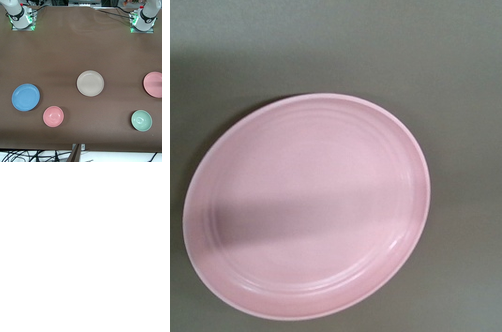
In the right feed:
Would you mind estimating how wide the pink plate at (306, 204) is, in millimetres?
194 millimetres.
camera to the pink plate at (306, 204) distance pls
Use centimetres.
30.1 centimetres.
